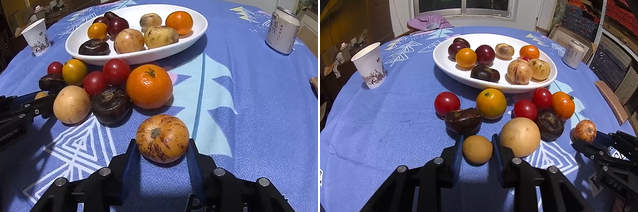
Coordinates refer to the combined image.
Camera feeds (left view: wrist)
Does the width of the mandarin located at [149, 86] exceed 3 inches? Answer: no
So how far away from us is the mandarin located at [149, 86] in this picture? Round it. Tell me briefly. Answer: Depth: 5 inches.
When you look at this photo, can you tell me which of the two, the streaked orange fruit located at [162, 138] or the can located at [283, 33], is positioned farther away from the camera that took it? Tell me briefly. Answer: Farther: the can
